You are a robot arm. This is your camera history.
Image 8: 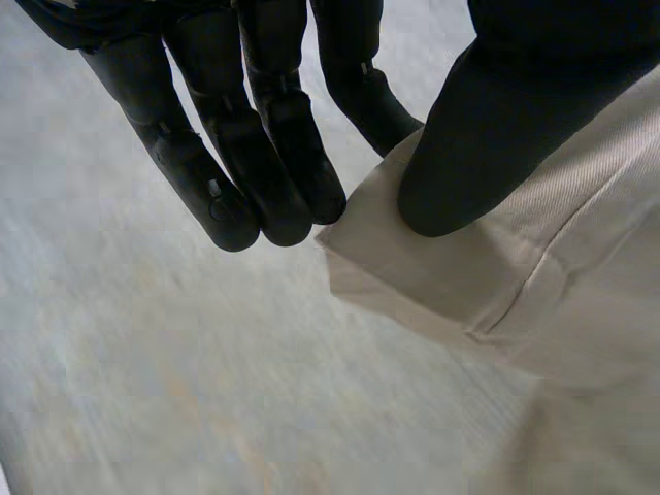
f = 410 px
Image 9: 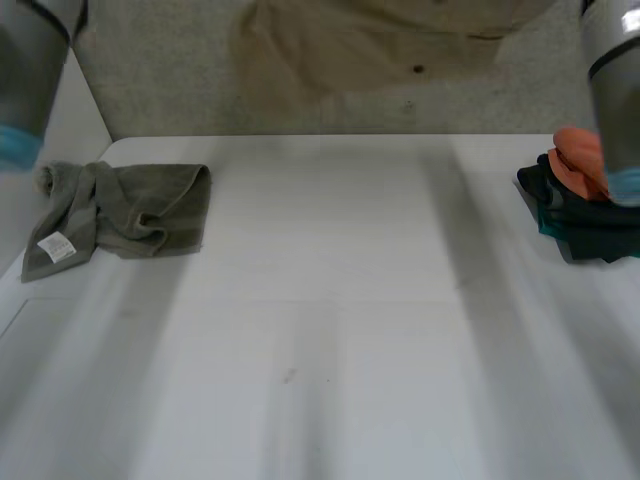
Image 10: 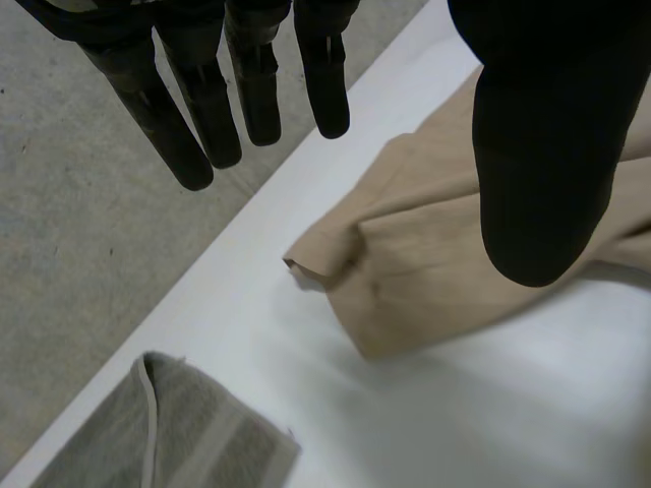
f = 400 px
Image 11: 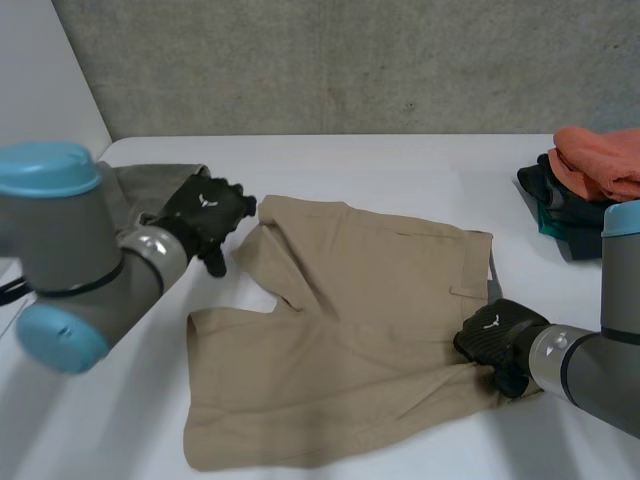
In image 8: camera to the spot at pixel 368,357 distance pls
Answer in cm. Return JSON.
{"result_cm": 56.7}

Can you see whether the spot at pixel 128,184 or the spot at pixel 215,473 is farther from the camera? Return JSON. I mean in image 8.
{"result": "spot at pixel 128,184"}

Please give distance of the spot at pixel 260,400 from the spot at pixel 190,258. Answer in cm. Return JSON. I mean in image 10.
{"result_cm": 38.2}

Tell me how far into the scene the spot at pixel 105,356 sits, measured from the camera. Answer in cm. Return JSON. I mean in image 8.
{"result_cm": 57.5}

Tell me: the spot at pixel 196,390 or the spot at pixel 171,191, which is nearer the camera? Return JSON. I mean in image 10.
{"result": "spot at pixel 196,390"}

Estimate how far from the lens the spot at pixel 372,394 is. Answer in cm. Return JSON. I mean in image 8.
{"result_cm": 55.0}

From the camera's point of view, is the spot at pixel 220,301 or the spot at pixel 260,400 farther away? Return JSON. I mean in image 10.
{"result": "spot at pixel 220,301"}

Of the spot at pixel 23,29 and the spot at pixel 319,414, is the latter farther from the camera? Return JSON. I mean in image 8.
{"result": false}

